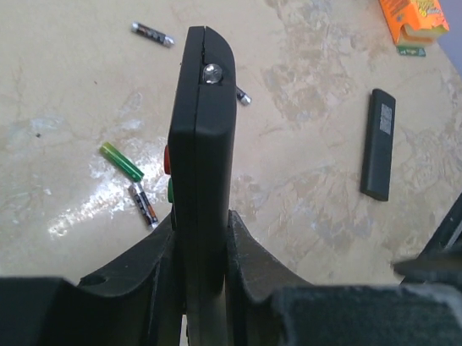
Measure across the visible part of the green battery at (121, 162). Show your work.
Actual size ~ 4.4 cm
Edges: (102, 145), (141, 179)
Apparent size = sqrt((141 - 102)**2 + (179 - 145)**2) = 52 px
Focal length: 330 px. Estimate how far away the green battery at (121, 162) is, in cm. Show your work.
Depth = focal length * actual size / apparent size = 330 * 4.4 / 52 = 27.9 cm
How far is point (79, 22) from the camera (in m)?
0.31
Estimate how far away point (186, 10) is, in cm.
36.4
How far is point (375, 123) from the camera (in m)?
0.42
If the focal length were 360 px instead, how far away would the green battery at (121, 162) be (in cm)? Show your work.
Depth = focal length * actual size / apparent size = 360 * 4.4 / 52 = 30.5 cm
